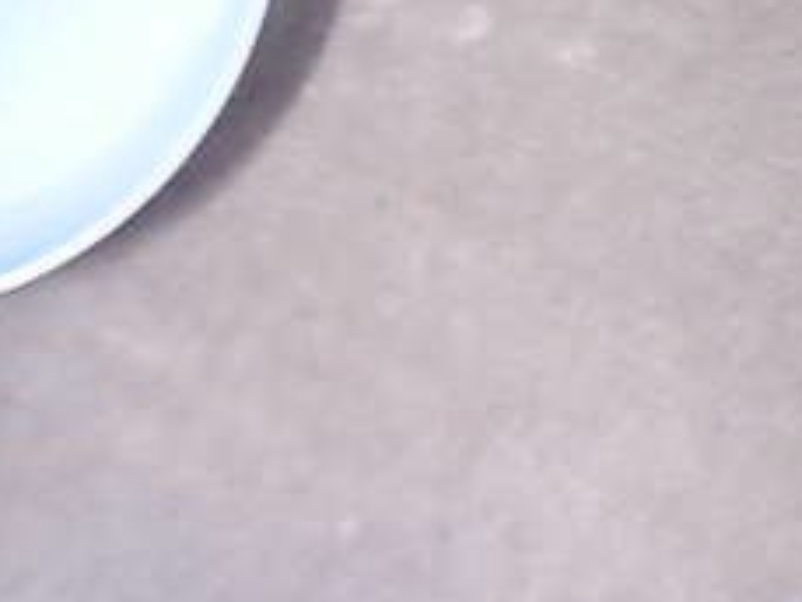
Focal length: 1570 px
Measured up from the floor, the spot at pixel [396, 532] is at 0.0 in.
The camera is 14.5 in above the floor.
